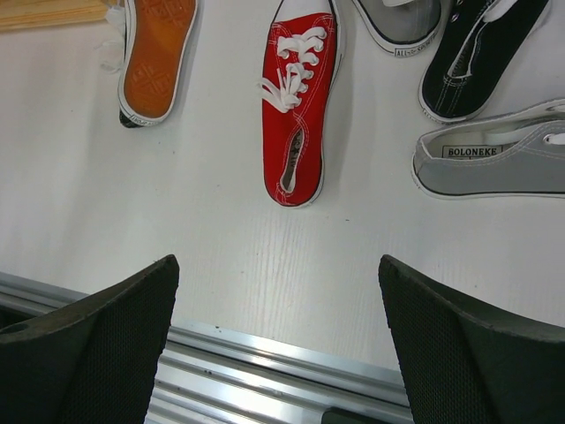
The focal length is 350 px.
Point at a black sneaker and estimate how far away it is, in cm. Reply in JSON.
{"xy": [487, 31], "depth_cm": 29.0}
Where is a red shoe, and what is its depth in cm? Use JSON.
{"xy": [303, 53], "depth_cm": 35.4}
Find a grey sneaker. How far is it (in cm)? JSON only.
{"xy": [505, 155], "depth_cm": 26.9}
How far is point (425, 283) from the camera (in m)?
0.105
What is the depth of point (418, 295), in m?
0.103
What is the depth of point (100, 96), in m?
0.506
